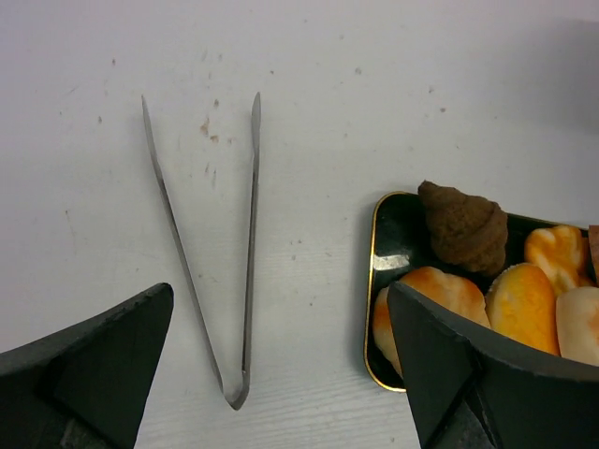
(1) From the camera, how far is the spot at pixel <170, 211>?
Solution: 0.322 metres.
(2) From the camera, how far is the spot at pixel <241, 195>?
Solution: 0.342 metres.
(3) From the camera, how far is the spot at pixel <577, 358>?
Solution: 0.297 metres.
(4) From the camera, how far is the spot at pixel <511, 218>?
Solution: 0.382 metres.
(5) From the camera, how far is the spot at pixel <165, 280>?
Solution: 0.310 metres.
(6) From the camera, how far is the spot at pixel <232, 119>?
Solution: 0.358 metres.
